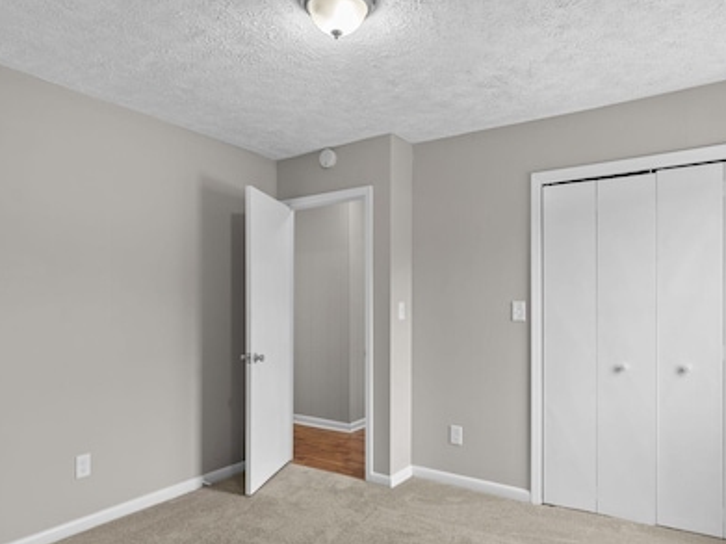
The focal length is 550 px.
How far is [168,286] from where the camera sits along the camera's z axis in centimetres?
346

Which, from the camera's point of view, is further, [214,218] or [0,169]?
[214,218]

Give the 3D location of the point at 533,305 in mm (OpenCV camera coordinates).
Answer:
(1059, 216, 3495)

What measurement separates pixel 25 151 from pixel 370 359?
240 centimetres

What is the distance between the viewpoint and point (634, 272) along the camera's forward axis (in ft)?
10.6

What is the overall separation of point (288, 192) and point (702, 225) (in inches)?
108

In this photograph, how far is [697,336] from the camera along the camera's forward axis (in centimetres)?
303

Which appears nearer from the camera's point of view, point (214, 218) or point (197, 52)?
point (197, 52)

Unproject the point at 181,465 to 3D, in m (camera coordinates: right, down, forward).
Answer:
(-1.20, 1.27, 3.49)

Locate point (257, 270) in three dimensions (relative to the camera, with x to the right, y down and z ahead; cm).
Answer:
(-71, -1, 365)

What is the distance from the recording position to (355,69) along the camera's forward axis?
2801 millimetres

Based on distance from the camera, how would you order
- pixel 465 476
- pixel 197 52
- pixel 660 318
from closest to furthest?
pixel 197 52 < pixel 660 318 < pixel 465 476

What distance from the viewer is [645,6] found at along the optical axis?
90.1 inches

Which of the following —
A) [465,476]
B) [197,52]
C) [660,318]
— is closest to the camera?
[197,52]

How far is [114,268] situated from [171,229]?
49 cm

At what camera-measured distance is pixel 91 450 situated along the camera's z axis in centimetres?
296

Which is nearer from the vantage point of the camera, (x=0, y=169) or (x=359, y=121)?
(x=0, y=169)

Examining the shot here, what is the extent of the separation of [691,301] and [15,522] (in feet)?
12.1

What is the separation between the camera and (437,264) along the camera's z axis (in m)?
3.90

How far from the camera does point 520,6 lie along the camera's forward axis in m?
2.26

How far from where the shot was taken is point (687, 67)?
2.86 meters

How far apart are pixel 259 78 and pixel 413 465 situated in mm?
2754
